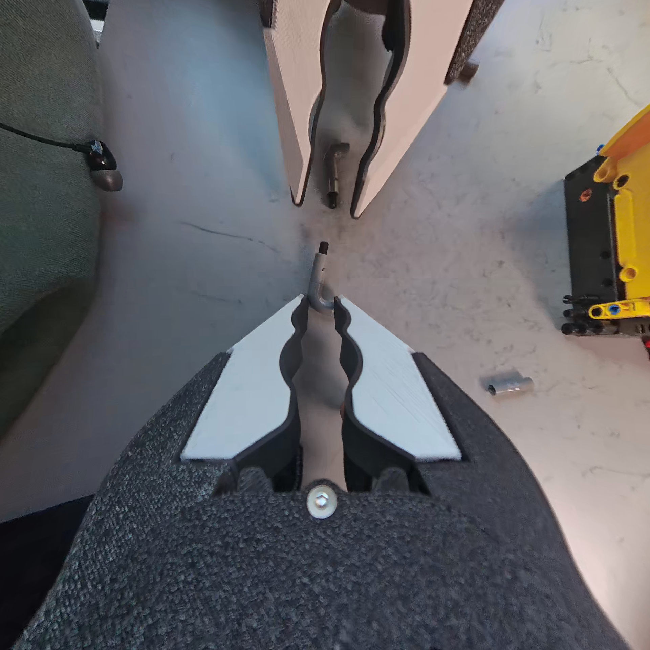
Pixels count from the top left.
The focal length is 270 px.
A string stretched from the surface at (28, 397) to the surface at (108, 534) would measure 14 cm.
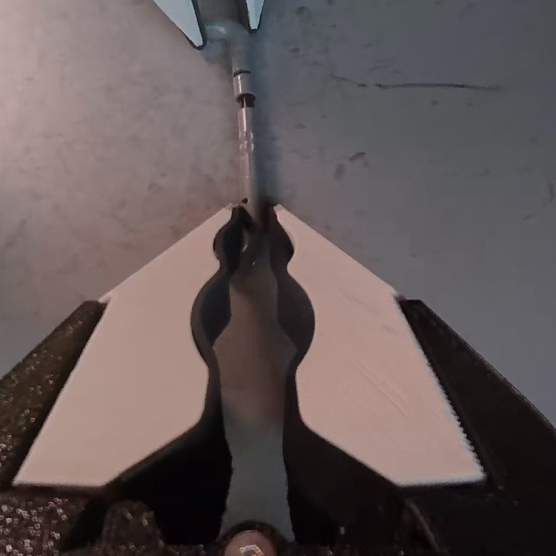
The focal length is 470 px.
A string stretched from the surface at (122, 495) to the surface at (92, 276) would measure 10 cm.
